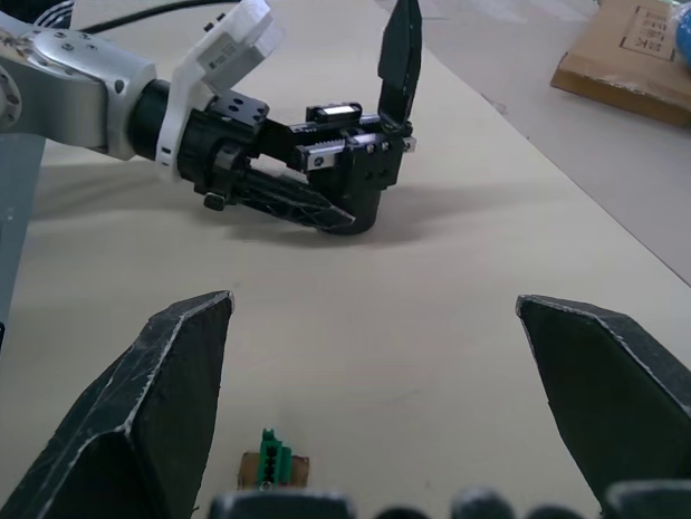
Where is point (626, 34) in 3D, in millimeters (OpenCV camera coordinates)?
(334, -268, 507)

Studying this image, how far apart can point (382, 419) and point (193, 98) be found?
0.18 m

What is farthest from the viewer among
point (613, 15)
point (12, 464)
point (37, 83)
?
point (613, 15)

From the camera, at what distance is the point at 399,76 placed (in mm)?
233

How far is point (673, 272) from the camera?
0.918 feet

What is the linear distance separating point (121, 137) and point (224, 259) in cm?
8.9

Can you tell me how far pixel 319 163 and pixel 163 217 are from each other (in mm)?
108

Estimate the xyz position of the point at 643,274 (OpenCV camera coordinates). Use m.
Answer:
(0.190, 0.009, 0.274)

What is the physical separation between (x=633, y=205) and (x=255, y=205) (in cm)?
27.9

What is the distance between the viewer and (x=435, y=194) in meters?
0.31

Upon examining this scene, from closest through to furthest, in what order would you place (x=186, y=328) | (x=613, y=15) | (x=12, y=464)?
(x=186, y=328)
(x=12, y=464)
(x=613, y=15)

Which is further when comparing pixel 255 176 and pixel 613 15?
pixel 613 15

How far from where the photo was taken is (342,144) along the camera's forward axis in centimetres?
24.1

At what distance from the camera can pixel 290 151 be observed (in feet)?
0.82

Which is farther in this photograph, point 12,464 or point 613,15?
point 613,15

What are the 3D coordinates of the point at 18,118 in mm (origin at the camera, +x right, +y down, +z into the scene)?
(-176, -76, 235)

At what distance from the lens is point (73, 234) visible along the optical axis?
0.26 meters

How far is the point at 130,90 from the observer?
0.23m

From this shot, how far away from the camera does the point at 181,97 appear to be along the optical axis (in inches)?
8.92

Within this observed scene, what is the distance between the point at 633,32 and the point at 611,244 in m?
0.38

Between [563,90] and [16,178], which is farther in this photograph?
[563,90]

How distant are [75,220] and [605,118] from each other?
46.6cm

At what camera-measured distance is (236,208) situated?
0.28 meters
